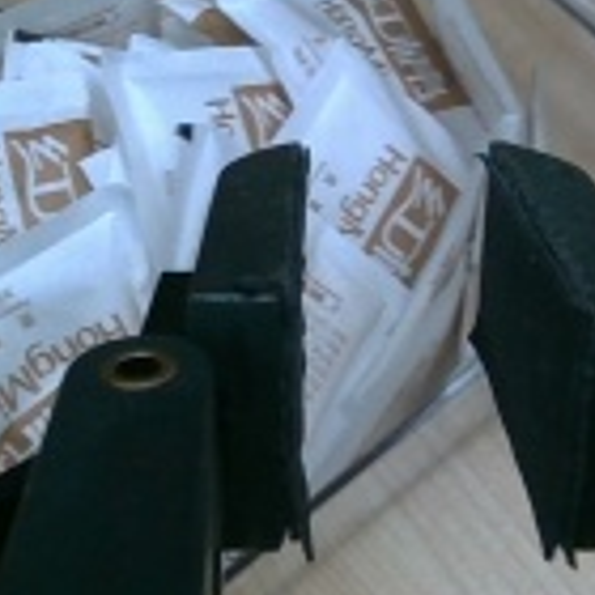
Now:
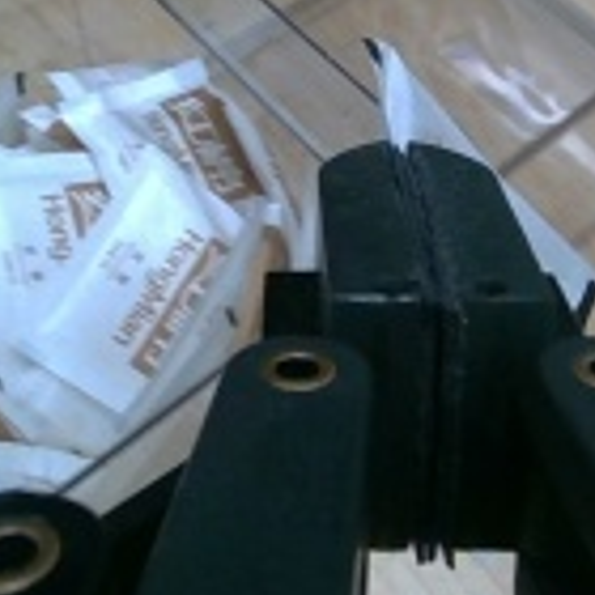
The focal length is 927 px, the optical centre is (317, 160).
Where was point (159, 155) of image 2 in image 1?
[348, 51]
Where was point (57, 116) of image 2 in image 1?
[208, 4]
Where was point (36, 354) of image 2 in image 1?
hidden
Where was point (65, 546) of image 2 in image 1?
on the gripper
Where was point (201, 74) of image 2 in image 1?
out of view
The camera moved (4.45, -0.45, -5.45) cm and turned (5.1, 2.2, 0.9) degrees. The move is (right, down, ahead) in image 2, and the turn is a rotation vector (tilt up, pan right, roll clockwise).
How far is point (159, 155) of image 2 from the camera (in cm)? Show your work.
In image 1: (348, 51)
Lens distortion: small
Without the rotation = (348, 51) rotated by (-5.1, -2.2, -0.9) degrees = (311, 134)
Parallax in x = 311 − 159 = 152 px
Pixels from centre = 311 − 317 = -6 px
Depth = (focal length × move right − pixels from centre × move ahead) / parallax = (927 × 4.45 − (-6) × (-5.45)) / 152 = (4125.15 − 32.7) / 152 = 4092.45 / 152 = 26.9 cm
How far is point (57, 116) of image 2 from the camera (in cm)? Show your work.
In image 1: (208, 4)
Lens distortion: small
Without the rotation = (208, 4) rotated by (-5.1, -2.2, -0.9) degrees = (171, 89)
Parallax in x = 171 − 57 = 114 px
Pixels from centre = 171 − 317 = -146 px
Depth = (focal length × move right − pixels from centre × move ahead) / parallax = (927 × 4.45 − (-146) × (-5.45)) / 114 = (4125.15 − 795.7) / 114 = 3329.45 / 114 = 29.2 cm
